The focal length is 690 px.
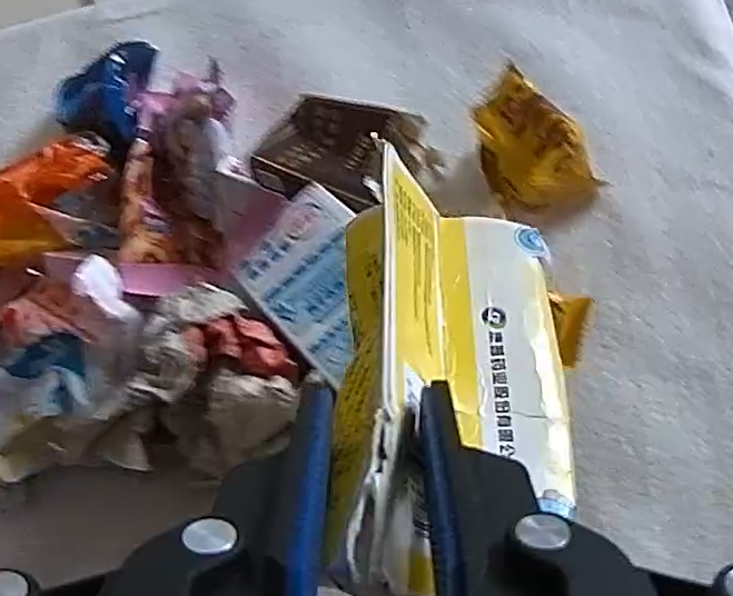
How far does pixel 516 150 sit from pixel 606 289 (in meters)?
0.069

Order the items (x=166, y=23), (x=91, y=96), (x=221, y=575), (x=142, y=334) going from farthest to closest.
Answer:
(x=166, y=23), (x=91, y=96), (x=142, y=334), (x=221, y=575)

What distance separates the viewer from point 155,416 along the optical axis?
238mm

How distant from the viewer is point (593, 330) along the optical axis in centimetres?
26.1

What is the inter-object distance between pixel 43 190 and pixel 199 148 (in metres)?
0.086

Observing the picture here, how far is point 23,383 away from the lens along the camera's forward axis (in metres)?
0.251

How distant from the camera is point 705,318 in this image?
0.253m

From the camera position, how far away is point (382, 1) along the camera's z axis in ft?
1.218

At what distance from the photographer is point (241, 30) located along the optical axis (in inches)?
15.13

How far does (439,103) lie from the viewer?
12.96 inches

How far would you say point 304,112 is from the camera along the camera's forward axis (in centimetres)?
32.1

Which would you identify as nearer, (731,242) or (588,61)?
(731,242)

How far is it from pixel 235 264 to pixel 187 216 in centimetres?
4.5

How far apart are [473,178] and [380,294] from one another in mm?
184

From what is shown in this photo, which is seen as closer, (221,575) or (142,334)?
(221,575)

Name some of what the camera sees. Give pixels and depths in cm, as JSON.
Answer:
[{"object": "flattened yellow carton", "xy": [469, 303], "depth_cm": 15.1}, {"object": "gold wrapper", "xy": [531, 141], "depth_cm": 27.2}]

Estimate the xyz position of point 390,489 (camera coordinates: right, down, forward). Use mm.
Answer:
(4, 32, 112)

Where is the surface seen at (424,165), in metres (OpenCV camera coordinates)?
(0.025, -0.056, 0.287)
